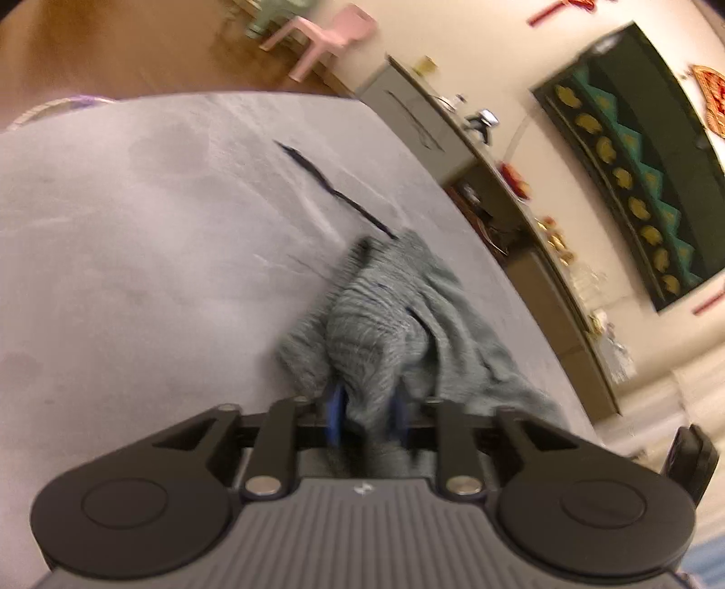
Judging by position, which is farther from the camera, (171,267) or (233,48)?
(233,48)

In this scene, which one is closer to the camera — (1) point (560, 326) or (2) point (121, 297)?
(2) point (121, 297)

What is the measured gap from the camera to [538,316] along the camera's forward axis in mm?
1526

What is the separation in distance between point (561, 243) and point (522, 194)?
0.37 m

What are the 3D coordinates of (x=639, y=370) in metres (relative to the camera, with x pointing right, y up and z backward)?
(1.851, -0.407, -1.683)

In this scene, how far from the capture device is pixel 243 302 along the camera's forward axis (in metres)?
0.18

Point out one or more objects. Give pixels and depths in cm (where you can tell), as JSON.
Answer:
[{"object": "grey knit garment", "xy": [393, 313]}, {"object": "pink plastic chair", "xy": [326, 38], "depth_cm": 134.1}, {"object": "worktop", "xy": [136, 253], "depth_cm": 14.5}, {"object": "long sideboard", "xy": [512, 212]}]

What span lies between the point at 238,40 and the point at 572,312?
2.29 metres

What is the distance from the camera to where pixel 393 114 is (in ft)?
4.53

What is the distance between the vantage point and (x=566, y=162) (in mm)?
1413

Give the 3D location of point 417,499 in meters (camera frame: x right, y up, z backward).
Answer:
(0.010, -0.037, -0.058)

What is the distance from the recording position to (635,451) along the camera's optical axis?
4.843 feet

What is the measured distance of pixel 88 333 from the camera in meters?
0.11

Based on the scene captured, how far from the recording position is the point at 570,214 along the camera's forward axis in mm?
1536

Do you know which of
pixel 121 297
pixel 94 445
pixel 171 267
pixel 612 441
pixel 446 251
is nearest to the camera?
pixel 94 445

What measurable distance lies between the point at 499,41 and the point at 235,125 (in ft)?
5.83

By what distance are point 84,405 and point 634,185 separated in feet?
6.44

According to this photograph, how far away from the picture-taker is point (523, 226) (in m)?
1.55
